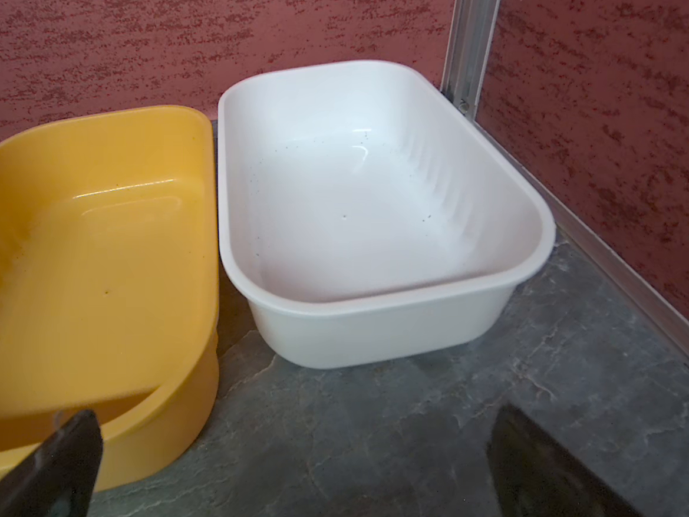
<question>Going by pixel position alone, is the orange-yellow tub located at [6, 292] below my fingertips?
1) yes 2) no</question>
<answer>2) no</answer>
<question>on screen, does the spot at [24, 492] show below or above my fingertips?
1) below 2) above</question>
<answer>1) below</answer>
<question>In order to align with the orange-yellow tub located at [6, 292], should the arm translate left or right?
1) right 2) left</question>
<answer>2) left</answer>
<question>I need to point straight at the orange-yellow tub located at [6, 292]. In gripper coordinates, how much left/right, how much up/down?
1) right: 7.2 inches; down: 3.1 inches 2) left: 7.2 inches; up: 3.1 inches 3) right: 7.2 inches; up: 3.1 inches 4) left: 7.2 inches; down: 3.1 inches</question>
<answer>4) left: 7.2 inches; down: 3.1 inches</answer>
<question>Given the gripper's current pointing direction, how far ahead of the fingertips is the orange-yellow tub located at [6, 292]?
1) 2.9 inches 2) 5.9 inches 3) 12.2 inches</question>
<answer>2) 5.9 inches</answer>
